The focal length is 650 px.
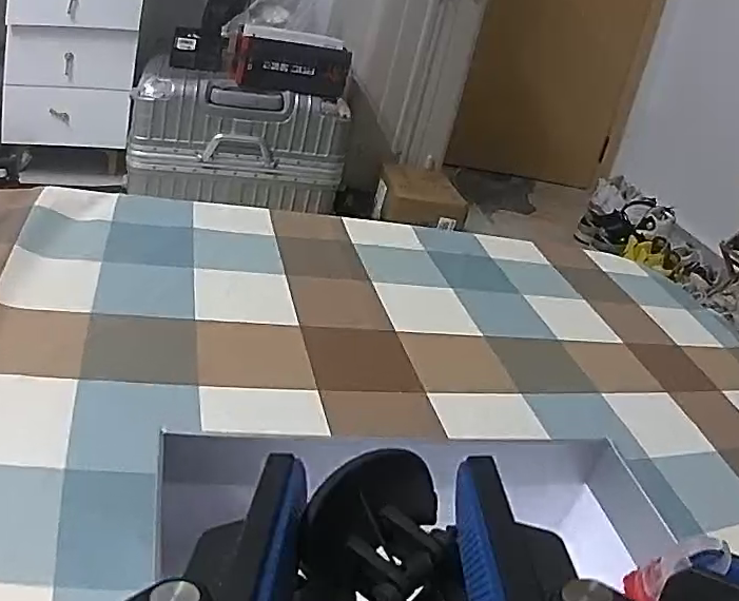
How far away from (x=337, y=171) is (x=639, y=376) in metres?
1.078

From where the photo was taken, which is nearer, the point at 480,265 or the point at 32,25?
the point at 480,265

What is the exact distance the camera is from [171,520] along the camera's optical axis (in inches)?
8.29

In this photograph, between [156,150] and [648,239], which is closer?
[156,150]

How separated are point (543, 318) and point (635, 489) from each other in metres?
0.257

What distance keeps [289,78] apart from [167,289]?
3.354ft

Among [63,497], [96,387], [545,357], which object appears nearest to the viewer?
[63,497]

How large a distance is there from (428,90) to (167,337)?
1365mm

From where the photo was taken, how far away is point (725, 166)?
1854 millimetres

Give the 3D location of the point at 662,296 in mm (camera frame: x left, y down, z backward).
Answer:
(-286, -5, -590)

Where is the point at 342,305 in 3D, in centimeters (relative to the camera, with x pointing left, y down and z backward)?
(1.8, 0.3, -43.2)

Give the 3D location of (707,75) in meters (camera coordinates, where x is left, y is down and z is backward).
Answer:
(-1.153, -0.777, -1.912)

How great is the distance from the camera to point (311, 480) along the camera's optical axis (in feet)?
0.741

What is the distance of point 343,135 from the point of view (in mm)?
1385

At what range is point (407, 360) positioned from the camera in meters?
0.395

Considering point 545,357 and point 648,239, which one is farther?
point 648,239

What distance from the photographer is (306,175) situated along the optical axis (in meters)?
1.408

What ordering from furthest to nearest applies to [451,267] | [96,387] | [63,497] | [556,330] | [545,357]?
[451,267] > [556,330] > [545,357] > [96,387] > [63,497]

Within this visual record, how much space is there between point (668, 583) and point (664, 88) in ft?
7.782

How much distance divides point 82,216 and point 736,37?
6.909 ft

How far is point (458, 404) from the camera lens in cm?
36.5

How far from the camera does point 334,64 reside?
4.322ft

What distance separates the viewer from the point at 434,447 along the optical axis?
232mm
